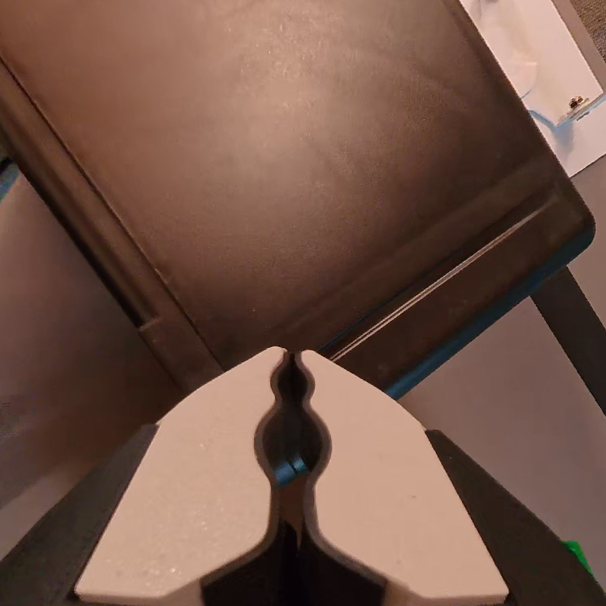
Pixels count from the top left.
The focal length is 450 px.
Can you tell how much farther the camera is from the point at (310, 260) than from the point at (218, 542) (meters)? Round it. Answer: 0.09
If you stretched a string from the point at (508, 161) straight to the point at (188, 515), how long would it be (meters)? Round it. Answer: 0.17
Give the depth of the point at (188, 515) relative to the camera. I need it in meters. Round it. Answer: 0.07
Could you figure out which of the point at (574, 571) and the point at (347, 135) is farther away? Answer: point at (347, 135)
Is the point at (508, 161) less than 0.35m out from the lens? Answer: yes
